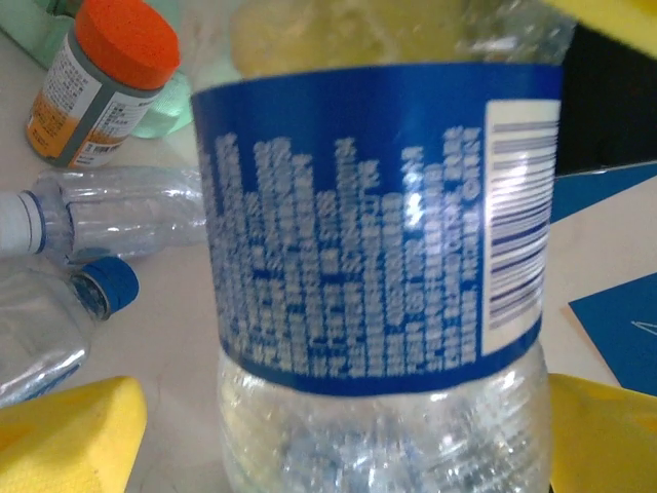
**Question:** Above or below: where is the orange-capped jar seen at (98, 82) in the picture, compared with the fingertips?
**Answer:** above

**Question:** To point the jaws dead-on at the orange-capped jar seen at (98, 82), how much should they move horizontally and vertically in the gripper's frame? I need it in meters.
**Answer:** 0.125 left; 0.058 up

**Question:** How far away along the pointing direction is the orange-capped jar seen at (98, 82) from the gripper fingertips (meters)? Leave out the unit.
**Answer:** 0.158

